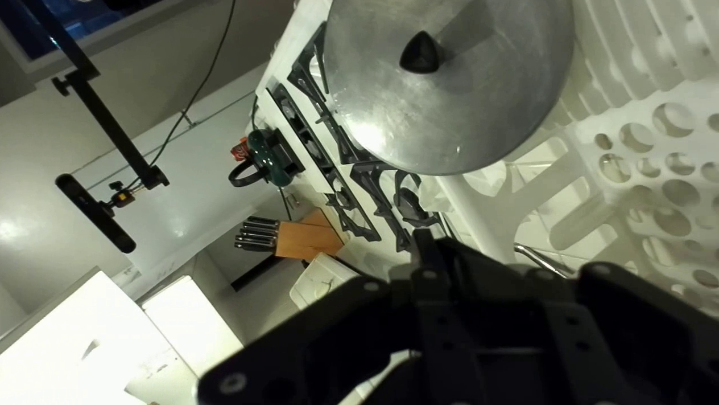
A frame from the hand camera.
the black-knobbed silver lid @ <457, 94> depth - 25.5 centimetres
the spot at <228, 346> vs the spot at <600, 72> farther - The spot at <228, 346>
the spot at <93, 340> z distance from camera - 91.4 centimetres
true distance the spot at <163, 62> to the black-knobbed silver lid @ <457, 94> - 283.0 centimetres
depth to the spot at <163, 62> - 264.0 centimetres
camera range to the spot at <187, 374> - 117.1 centimetres
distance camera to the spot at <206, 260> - 165.1 centimetres
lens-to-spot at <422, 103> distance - 26.6 centimetres
